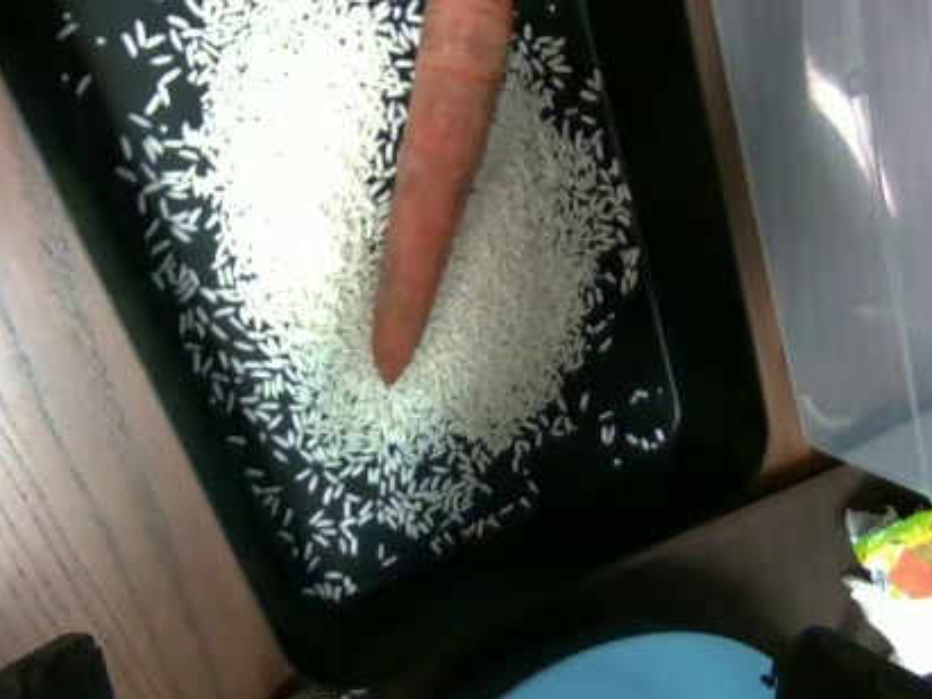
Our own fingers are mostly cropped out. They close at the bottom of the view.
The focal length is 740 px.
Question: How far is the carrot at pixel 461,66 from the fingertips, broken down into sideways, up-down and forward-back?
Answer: right: 0.3 in / up: 2.7 in / forward: 6.6 in

